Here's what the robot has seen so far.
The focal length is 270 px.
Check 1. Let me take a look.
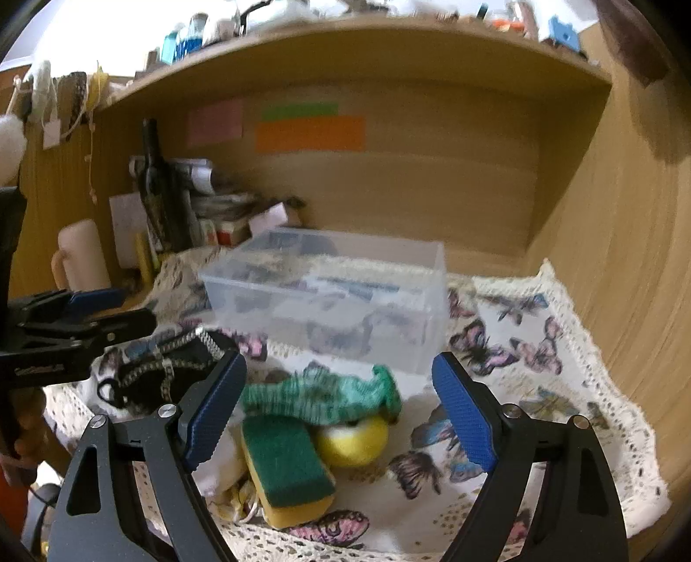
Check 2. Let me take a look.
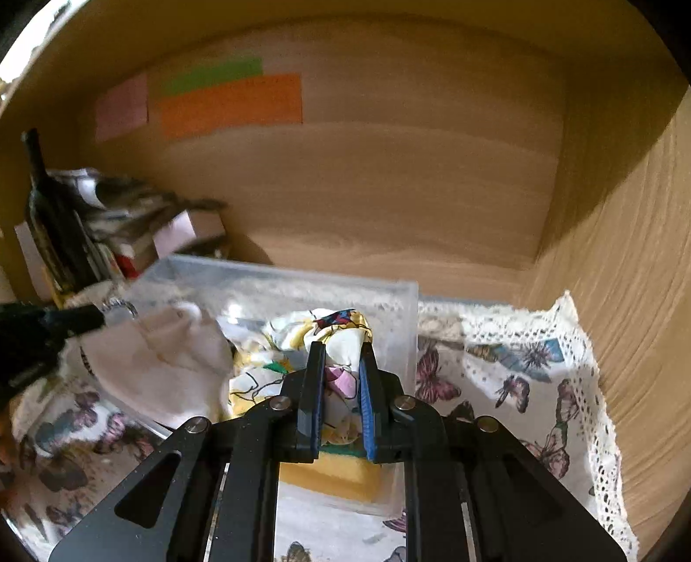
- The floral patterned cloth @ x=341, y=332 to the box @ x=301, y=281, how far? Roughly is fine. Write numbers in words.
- eleven centimetres
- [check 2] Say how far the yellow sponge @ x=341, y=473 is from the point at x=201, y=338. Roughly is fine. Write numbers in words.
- thirteen centimetres
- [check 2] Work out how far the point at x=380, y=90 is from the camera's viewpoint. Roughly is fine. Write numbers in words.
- twenty-three centimetres
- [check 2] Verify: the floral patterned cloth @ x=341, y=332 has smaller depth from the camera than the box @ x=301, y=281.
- yep
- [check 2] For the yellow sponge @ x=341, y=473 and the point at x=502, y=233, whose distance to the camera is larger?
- the point at x=502, y=233
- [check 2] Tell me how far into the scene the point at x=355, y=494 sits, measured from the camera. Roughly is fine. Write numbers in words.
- ten centimetres
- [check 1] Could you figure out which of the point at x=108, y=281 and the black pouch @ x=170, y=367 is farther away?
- the point at x=108, y=281
